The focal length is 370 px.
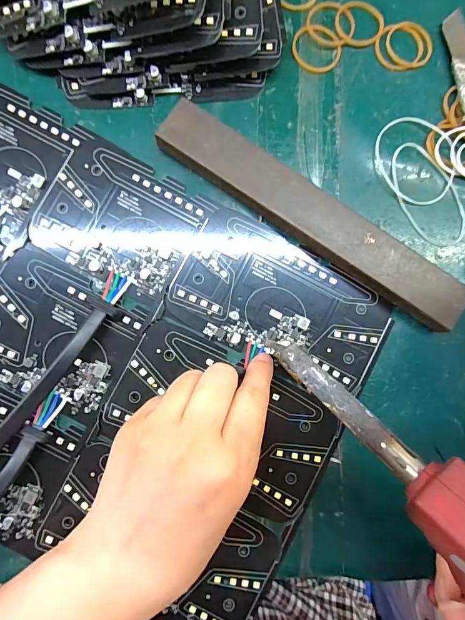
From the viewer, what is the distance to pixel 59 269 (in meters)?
0.22

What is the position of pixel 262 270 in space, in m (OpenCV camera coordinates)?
(0.018, -0.024, 0.228)

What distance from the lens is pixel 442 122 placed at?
0.785 ft

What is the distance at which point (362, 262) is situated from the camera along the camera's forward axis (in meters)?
0.22

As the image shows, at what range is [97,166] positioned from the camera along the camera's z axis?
229 mm

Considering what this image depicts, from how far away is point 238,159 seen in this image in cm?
21.6

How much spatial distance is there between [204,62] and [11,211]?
150mm

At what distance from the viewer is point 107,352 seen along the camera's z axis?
0.728 ft

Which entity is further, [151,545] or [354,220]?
[354,220]

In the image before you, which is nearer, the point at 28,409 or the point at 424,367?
the point at 28,409

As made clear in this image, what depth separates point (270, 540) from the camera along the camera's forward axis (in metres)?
0.22

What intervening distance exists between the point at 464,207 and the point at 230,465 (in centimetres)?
21.6

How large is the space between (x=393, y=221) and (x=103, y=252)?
18.4cm

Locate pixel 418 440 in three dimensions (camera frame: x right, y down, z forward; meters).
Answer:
(0.115, 0.081, 0.227)

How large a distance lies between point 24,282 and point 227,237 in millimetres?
126

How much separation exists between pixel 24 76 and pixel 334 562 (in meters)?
0.36

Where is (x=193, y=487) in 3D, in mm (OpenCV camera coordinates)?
(-16, 72, 148)

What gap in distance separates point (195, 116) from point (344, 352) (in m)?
0.17

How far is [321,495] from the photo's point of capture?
22.2 cm

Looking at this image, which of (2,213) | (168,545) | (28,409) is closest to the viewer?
(168,545)

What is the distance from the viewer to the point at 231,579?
0.705 feet

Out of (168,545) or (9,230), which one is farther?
(9,230)

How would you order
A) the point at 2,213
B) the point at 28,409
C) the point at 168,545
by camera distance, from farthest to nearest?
the point at 2,213 > the point at 28,409 > the point at 168,545
